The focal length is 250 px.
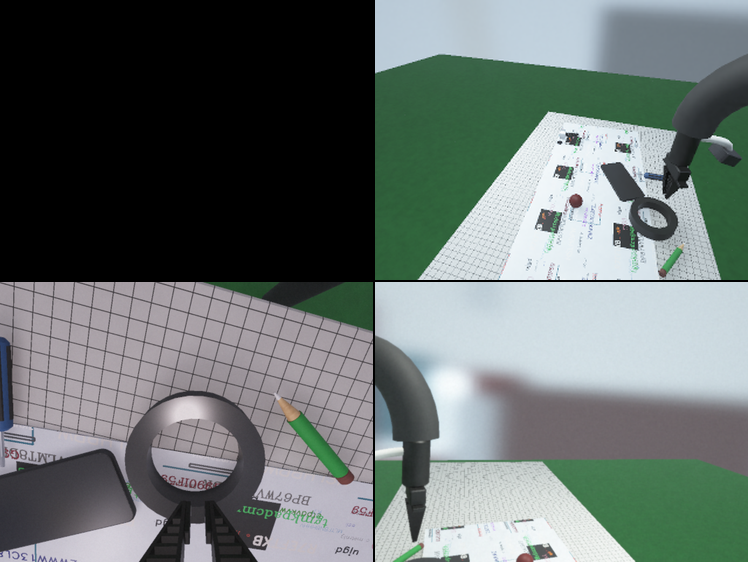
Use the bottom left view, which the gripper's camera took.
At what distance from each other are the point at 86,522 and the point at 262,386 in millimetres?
199

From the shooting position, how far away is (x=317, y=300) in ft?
3.309

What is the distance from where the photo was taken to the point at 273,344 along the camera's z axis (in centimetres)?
19.0

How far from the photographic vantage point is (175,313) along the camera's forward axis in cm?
18.6

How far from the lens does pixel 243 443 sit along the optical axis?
0.185 m

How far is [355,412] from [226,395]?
0.358ft

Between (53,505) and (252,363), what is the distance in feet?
0.701

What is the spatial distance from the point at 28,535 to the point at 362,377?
0.326 metres

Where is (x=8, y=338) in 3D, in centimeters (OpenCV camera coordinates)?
(-13.6, -6.4, 19.6)

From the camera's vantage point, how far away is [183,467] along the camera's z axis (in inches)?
8.61

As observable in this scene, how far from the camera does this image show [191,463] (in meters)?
0.217

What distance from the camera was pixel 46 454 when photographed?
0.722 feet

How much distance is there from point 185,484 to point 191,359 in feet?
0.363

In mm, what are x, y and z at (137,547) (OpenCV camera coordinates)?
(-49, 126, 245)

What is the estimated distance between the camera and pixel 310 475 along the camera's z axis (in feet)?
0.711

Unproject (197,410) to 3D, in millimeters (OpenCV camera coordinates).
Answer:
(8, -9, 179)

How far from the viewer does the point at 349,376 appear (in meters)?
0.194
